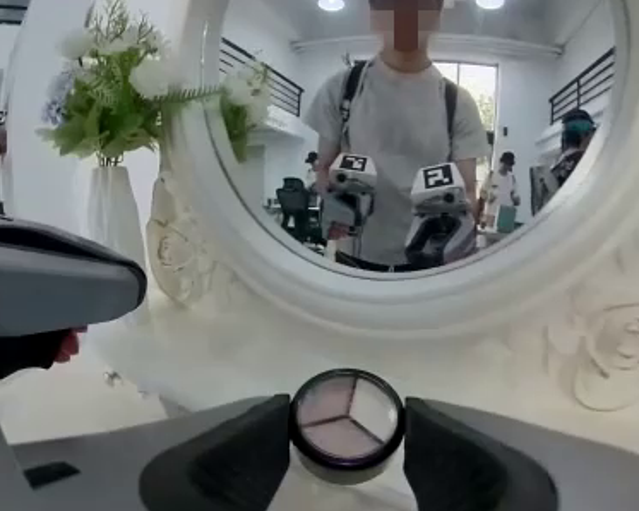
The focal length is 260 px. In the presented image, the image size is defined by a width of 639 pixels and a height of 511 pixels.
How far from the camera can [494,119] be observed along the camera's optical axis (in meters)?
3.535

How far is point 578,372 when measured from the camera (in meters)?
0.146

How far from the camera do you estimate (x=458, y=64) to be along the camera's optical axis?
3580 millimetres

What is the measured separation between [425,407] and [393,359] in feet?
0.516

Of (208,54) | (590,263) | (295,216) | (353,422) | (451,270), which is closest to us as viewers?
(353,422)

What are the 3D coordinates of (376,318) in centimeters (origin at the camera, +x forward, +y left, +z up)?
(21.7, -4.9, -5.5)

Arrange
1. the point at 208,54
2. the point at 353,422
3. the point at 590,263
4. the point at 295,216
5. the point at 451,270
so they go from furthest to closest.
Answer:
the point at 295,216
the point at 208,54
the point at 451,270
the point at 590,263
the point at 353,422

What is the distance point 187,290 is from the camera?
353 millimetres

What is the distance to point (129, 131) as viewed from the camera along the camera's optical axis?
0.239m

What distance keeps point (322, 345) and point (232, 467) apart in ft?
0.684

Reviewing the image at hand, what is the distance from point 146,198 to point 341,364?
35.2 centimetres

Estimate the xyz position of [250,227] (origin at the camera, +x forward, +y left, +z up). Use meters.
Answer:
(0.284, 0.076, 0.031)

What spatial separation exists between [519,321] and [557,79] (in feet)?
18.103

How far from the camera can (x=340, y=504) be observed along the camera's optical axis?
0.185 meters

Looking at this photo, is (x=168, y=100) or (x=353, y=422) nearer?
(x=353, y=422)

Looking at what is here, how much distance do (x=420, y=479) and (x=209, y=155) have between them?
1.128 ft

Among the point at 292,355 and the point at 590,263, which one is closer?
the point at 590,263

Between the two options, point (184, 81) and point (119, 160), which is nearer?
point (184, 81)

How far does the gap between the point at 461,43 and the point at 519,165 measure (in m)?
2.367

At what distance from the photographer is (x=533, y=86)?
3.082 meters

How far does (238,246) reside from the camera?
0.902ft

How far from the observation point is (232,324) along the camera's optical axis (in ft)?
1.080

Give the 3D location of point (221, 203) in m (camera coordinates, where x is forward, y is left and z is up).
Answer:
(0.282, 0.109, 0.059)
